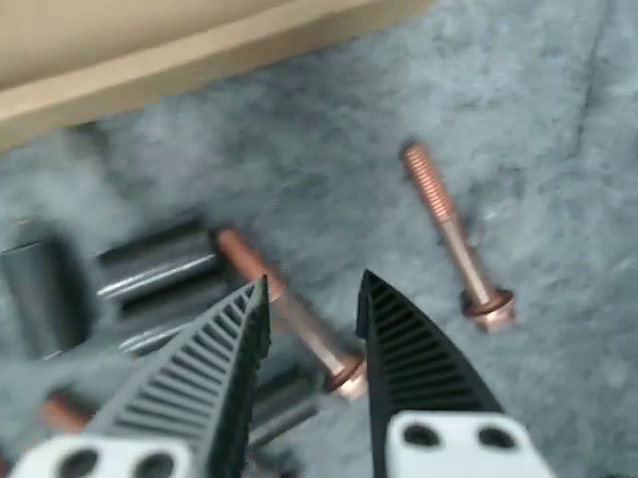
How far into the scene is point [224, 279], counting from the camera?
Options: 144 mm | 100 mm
144 mm
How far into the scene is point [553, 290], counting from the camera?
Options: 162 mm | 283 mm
162 mm
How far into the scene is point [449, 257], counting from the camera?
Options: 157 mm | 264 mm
157 mm
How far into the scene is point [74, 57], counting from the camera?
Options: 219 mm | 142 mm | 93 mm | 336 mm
142 mm
